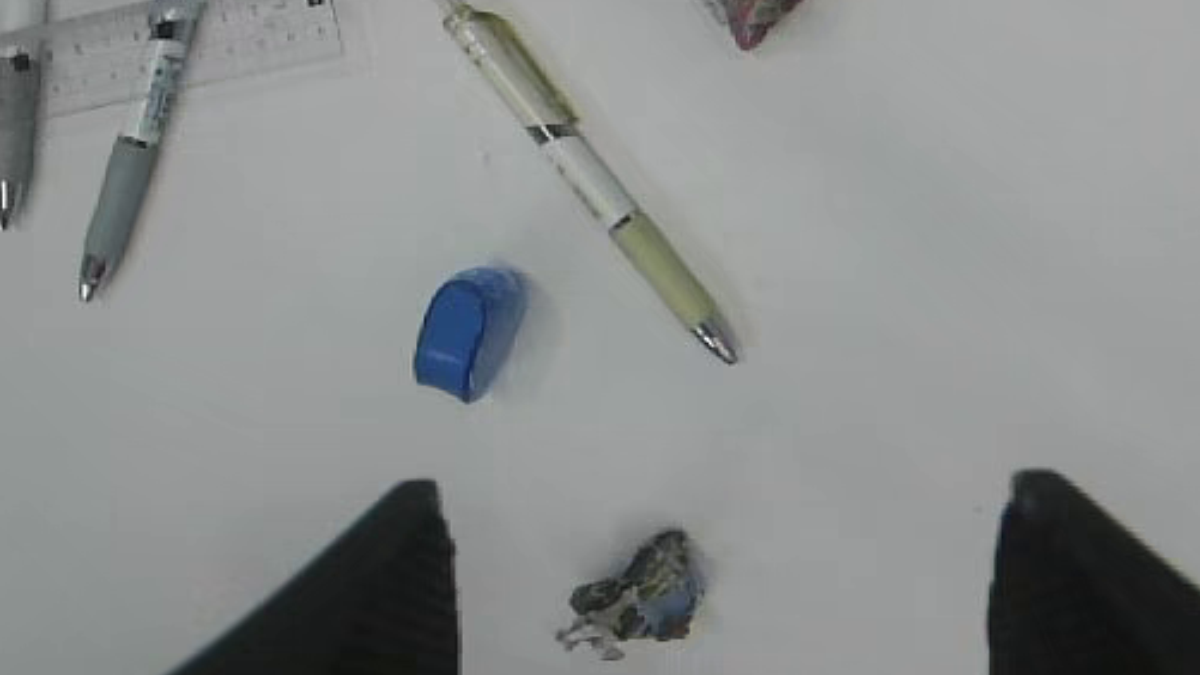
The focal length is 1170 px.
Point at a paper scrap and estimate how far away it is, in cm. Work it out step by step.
Location: (635, 597)
Edge pixels: (581, 647), (697, 567)
Span in pixels = sqrt((697 - 581)^2 + (647 - 567)^2) = 141 px
Real span: about 4.2 cm
Distance = focal length * real span / span in pixels = 1170 * 4.2 / 141 = 34.9 cm
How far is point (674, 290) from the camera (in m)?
0.356
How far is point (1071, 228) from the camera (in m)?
0.348
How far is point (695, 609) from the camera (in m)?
0.365
